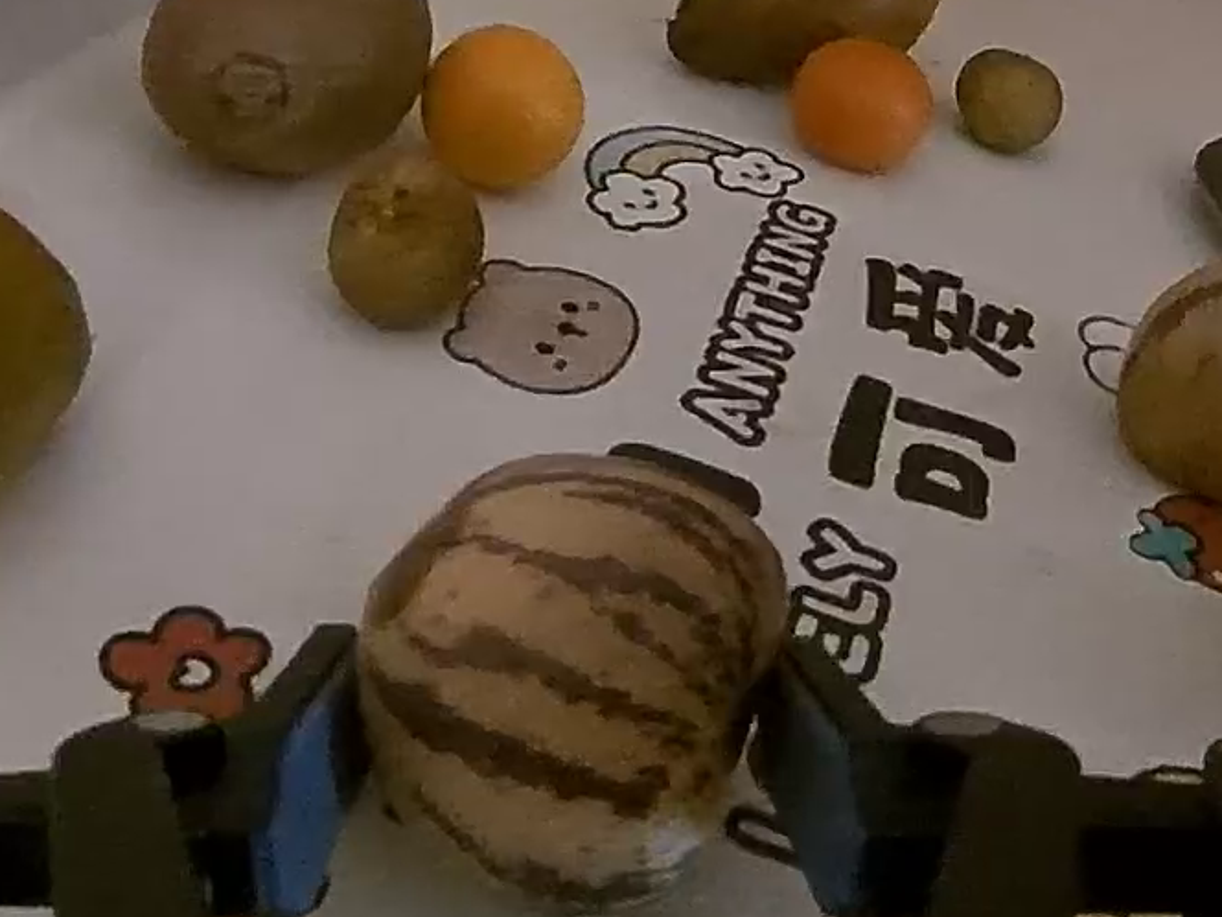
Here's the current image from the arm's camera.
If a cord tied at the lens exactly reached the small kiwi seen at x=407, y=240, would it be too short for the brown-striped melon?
no
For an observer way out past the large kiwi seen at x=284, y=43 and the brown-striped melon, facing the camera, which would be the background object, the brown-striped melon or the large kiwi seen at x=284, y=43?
the brown-striped melon
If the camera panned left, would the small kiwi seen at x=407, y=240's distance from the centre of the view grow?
no
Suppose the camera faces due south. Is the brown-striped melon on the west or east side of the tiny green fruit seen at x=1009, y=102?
east
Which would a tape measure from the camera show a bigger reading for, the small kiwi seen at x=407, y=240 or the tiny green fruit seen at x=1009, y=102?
the tiny green fruit
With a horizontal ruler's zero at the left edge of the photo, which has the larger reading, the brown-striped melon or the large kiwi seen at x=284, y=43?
the brown-striped melon
